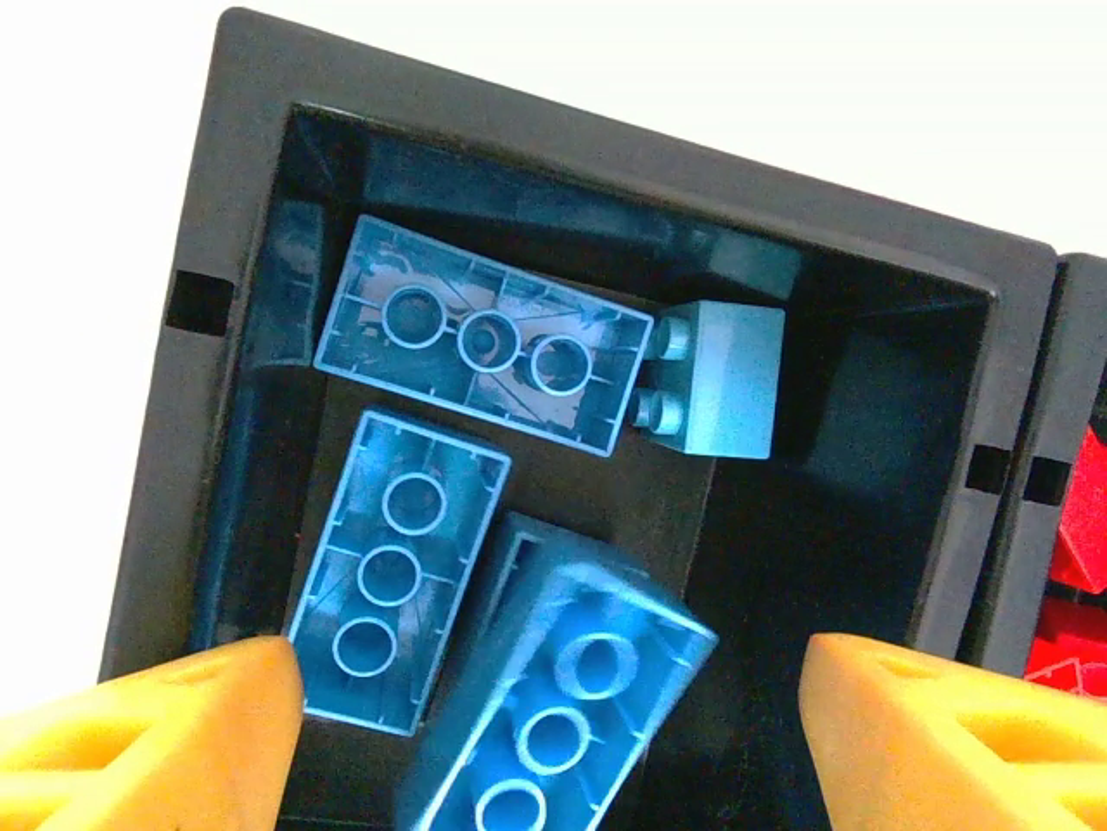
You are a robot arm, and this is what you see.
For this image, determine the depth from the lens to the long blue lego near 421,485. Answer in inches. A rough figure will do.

6 in

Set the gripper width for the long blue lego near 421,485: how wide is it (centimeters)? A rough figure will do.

3 cm

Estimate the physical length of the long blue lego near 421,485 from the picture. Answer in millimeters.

65 mm

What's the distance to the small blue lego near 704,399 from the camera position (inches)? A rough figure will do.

5 in

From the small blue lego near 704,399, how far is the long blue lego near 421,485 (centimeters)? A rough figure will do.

6 cm

